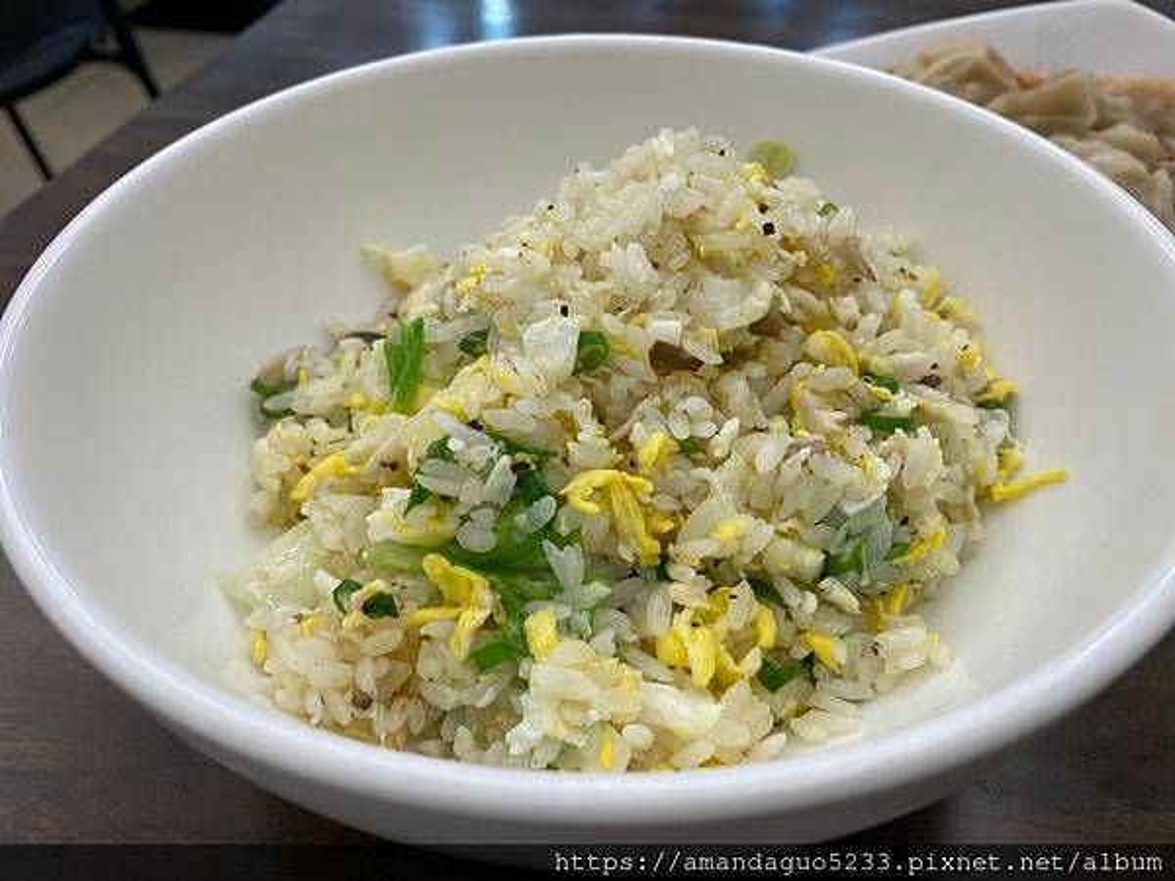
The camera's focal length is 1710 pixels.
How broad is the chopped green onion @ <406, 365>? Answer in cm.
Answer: About 0.7 centimetres
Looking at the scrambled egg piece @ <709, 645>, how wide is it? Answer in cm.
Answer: About 2.0 centimetres
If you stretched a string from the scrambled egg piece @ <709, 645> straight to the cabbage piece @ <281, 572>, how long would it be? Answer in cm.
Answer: About 8.2 centimetres
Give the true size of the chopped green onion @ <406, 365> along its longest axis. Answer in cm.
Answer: About 1.8 centimetres
